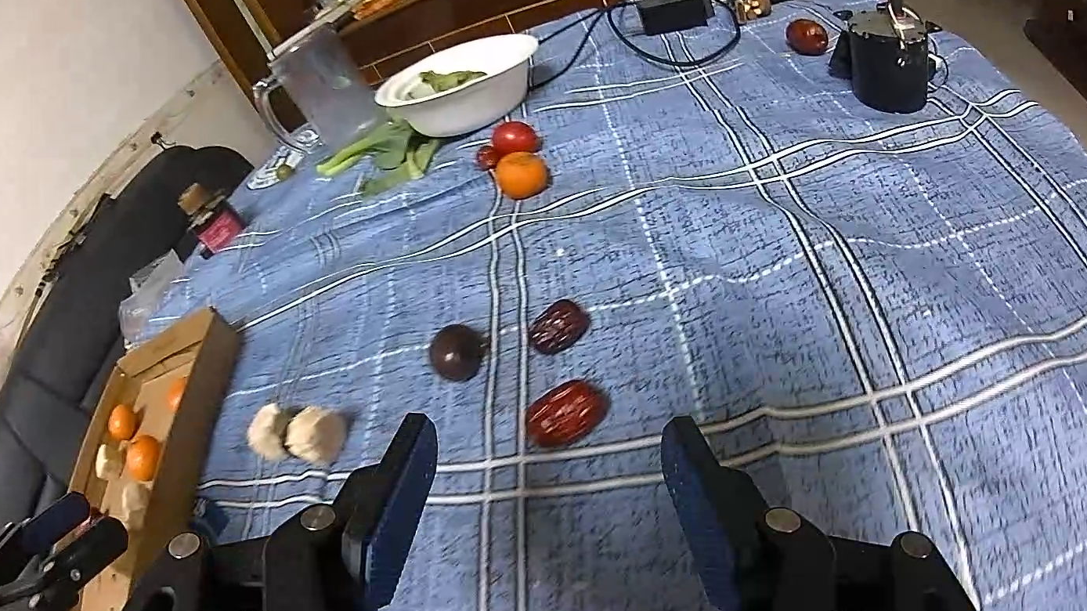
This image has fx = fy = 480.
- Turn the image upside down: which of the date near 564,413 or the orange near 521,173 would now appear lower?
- The orange.
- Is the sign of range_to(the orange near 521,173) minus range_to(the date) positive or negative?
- Positive.
